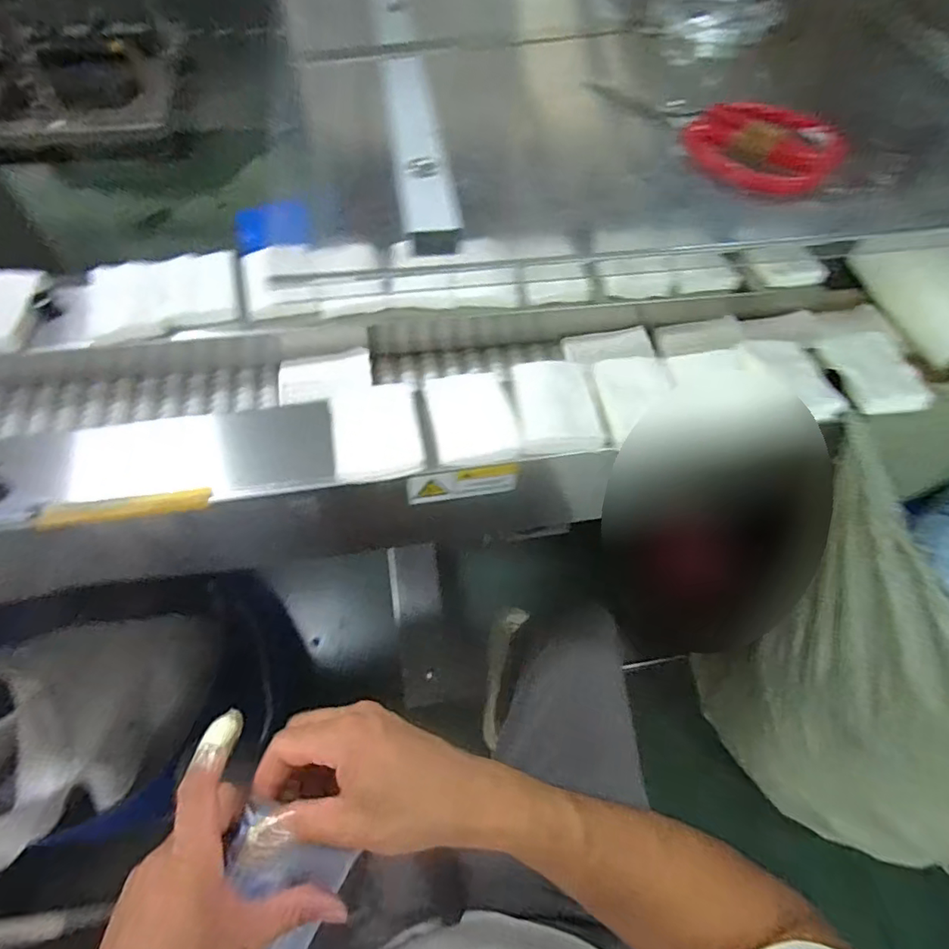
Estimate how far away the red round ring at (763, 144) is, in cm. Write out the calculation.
Edge pixels: (684, 125), (835, 172)
True span ≈ 10.8 cm
Span in pixels = √((835 - 684)² + (172 - 125)²) = 158 px
Focal length ≈ 540 px
Depth = focal length · true span / span in pixels = 540 · 10.8 / 158 = 36.9 cm
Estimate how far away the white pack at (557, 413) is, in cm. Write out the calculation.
Edge pixels: (511, 367), (604, 446)
True span ≈ 11.9 cm
Span in pixels = √((604 - 511)² + (446 - 367)²) = 122 px
Depth = focal length · true span / span in pixels = 540 · 11.9 / 122 = 52.7 cm
